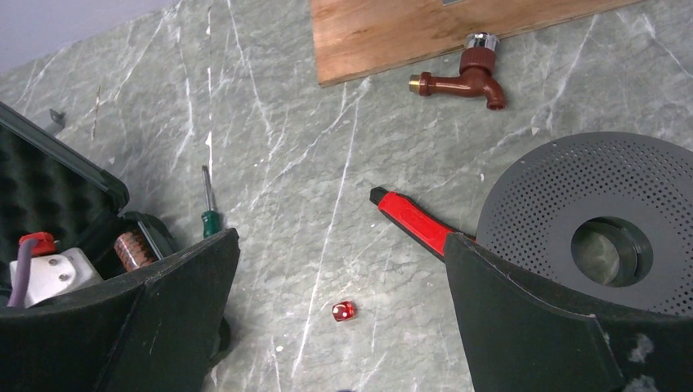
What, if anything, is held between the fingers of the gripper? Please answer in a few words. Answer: Nothing appears to be held
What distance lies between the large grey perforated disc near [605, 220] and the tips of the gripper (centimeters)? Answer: 26.6cm
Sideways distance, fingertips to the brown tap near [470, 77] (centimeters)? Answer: 13.3cm to the right
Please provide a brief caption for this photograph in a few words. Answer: Assorted tools and a brown tap
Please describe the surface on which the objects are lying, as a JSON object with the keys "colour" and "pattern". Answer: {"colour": "grey", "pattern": "marble-like with pale veins"}
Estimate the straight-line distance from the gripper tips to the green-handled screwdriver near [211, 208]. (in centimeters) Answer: 36.6cm
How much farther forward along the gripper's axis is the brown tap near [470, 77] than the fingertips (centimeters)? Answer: 26.6cm
